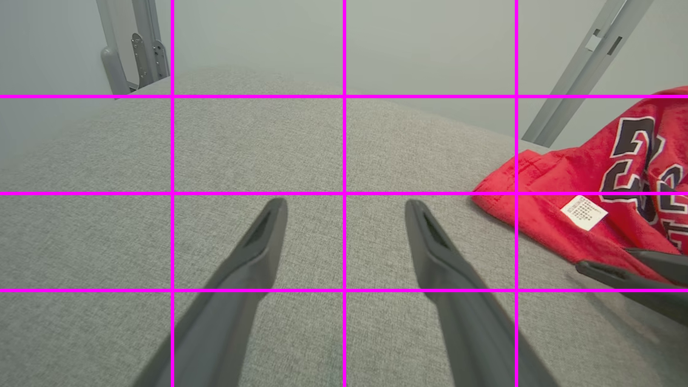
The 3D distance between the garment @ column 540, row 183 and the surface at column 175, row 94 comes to 398 mm.
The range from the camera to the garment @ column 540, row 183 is 278 mm.
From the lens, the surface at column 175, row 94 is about 335 mm away.
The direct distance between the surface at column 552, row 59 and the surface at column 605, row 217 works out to 488 mm.
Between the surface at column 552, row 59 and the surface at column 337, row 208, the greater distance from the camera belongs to the surface at column 552, row 59.
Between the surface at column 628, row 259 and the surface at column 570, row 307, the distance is 66 mm.
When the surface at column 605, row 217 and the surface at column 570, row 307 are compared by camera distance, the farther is the surface at column 605, row 217.
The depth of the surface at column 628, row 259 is 218 mm.
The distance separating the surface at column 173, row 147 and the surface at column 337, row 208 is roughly 157 mm.
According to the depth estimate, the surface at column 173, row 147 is 255 mm from the camera.
